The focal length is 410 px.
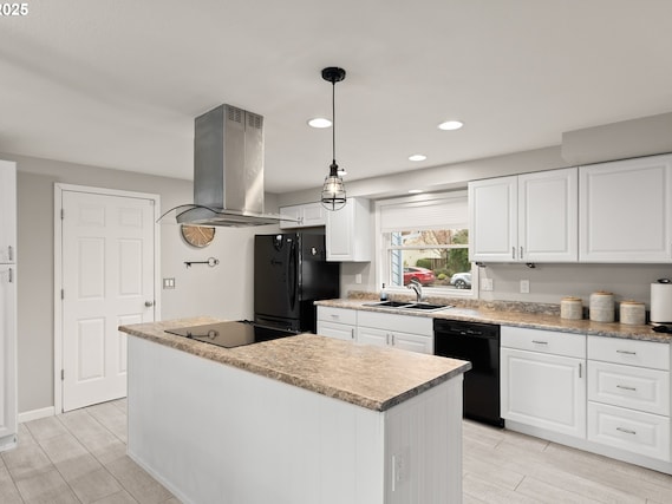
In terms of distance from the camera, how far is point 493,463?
2.71 m

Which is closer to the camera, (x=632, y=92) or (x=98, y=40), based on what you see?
(x=98, y=40)

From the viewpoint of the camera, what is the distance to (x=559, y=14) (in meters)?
1.52

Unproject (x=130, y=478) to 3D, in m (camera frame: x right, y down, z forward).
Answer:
(-1.31, 1.45, 2.65)

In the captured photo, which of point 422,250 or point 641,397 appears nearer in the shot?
point 641,397

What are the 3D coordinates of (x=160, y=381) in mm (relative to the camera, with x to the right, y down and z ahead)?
(-1097, 812, 2587)

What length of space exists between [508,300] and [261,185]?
100 inches

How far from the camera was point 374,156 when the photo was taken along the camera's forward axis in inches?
144

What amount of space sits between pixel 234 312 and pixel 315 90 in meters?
3.55

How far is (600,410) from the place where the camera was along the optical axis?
8.94 ft

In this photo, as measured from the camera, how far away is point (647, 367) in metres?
2.54

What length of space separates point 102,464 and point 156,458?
1.74ft

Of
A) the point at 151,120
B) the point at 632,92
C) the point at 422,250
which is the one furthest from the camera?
the point at 422,250

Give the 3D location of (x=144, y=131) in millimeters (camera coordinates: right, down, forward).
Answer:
(-1381, -873, 3001)

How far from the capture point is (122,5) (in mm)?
1516

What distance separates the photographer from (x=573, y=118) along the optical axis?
266 cm

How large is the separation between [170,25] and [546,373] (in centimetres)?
316

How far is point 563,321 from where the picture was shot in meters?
3.10

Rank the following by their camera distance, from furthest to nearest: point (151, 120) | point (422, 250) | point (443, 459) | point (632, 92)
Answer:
point (422, 250) → point (151, 120) → point (632, 92) → point (443, 459)

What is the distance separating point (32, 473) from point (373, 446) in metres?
2.64

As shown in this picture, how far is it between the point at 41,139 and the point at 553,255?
13.5ft

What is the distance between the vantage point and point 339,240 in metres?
4.86

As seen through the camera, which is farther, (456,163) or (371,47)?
(456,163)
